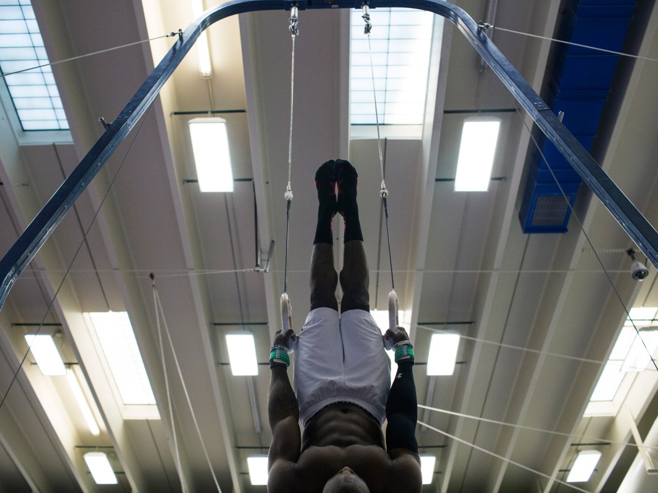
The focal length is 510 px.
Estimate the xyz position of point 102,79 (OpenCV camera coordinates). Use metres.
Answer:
(-2.84, -2.09, 6.30)

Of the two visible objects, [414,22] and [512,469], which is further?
[512,469]

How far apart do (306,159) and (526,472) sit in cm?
771

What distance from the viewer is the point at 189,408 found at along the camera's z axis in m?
8.94

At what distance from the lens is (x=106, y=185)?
6721 millimetres

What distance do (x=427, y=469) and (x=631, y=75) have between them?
7.62 meters

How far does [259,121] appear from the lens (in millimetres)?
6541

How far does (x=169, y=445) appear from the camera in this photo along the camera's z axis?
8960 millimetres

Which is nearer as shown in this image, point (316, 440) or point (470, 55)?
point (316, 440)

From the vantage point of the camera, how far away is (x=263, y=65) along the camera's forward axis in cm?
635

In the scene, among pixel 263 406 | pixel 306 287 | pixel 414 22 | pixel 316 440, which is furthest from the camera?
pixel 263 406

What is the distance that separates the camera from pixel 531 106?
11.3 ft

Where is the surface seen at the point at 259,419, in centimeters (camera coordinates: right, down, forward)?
(-129, 321, 937)

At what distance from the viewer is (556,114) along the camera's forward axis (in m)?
6.05

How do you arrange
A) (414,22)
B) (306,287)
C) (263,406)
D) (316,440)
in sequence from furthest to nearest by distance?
1. (263,406)
2. (306,287)
3. (414,22)
4. (316,440)

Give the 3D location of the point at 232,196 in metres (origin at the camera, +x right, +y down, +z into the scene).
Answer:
(-1.38, -0.71, 7.20)

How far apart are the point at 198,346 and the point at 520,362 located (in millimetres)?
5307

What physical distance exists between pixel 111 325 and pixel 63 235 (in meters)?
1.76

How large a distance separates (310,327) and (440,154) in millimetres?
3841

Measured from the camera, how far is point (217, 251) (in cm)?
768

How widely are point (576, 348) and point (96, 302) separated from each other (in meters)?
7.59

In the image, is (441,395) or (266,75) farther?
(441,395)

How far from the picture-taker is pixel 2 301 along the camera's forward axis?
8.84 feet
